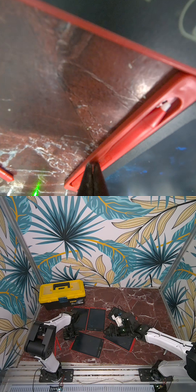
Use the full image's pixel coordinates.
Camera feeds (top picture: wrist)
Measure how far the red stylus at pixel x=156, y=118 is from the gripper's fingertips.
6.1 cm
